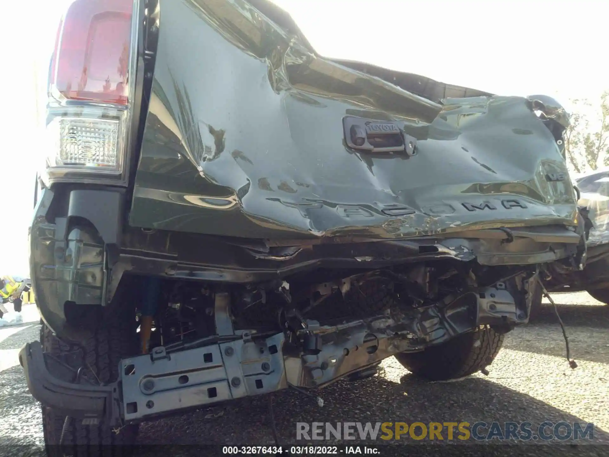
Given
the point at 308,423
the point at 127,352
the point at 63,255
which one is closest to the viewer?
the point at 63,255

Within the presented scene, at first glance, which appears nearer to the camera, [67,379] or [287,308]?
[67,379]

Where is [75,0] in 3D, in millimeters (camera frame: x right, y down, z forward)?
(-695, -692, 1332)

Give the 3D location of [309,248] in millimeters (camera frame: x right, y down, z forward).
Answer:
(15, 68, 1469)

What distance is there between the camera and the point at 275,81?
1548 millimetres

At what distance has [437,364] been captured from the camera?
111 inches

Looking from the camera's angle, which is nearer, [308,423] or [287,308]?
[287,308]

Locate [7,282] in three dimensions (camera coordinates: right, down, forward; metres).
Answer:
(-7.38, 1.34, 10.90)

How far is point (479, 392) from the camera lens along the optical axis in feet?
8.79

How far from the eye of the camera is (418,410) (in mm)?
2385

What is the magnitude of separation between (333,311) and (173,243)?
2.85 feet

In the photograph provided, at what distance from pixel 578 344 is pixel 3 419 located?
14.3ft

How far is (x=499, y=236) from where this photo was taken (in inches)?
70.7

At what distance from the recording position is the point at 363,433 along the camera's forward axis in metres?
2.05

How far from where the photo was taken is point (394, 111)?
186 cm

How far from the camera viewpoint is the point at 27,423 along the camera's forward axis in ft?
8.20

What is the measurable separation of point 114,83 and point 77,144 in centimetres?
21

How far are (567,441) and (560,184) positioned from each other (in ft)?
3.88

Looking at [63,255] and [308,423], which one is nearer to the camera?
[63,255]

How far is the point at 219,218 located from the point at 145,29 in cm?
62

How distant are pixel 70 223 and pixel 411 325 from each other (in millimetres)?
1296

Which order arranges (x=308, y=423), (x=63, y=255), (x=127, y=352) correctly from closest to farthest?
(x=63, y=255), (x=127, y=352), (x=308, y=423)

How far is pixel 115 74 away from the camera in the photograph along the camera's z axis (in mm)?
1291
